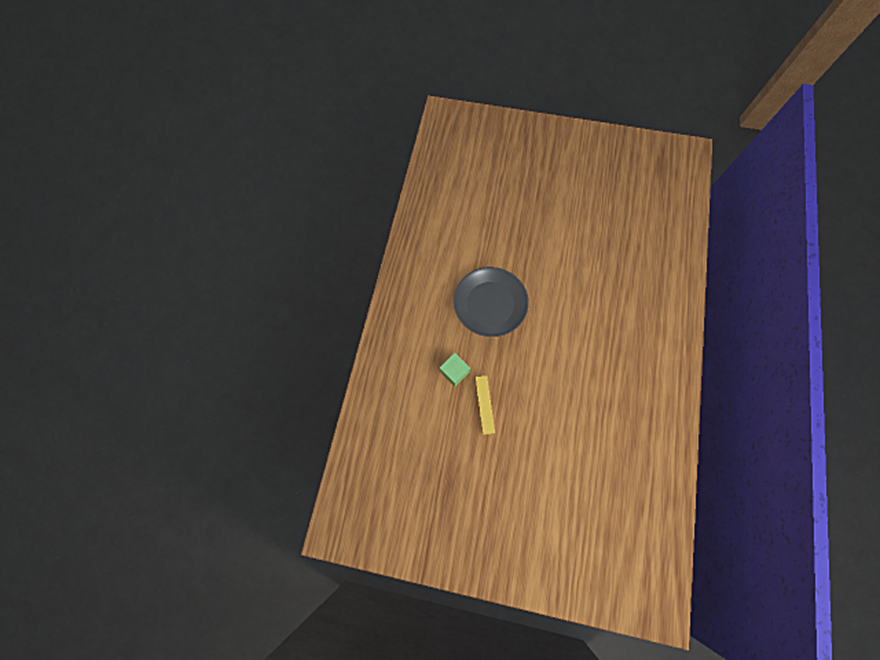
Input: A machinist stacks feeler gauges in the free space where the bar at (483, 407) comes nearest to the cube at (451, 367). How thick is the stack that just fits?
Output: 1.8 cm
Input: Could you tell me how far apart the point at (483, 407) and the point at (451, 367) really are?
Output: 10.0 cm
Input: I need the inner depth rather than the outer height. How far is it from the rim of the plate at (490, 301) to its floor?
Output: 1.4 cm
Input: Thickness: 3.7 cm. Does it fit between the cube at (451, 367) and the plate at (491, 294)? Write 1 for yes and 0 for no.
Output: 1
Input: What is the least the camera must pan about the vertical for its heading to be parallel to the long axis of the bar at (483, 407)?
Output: 2 deg
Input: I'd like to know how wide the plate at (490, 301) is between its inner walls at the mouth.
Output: 15.4 cm
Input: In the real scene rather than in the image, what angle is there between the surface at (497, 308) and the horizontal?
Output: 0 deg
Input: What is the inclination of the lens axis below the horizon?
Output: 72 deg
